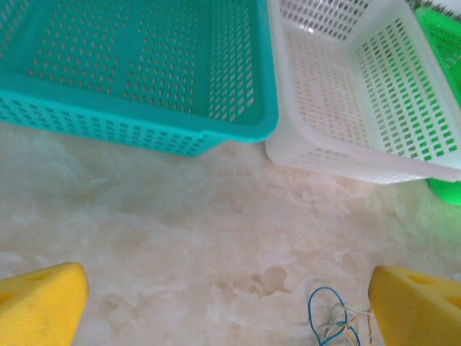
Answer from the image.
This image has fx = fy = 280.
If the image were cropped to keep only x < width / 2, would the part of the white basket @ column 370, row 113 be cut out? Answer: yes
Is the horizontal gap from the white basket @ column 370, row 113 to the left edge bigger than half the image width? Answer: yes
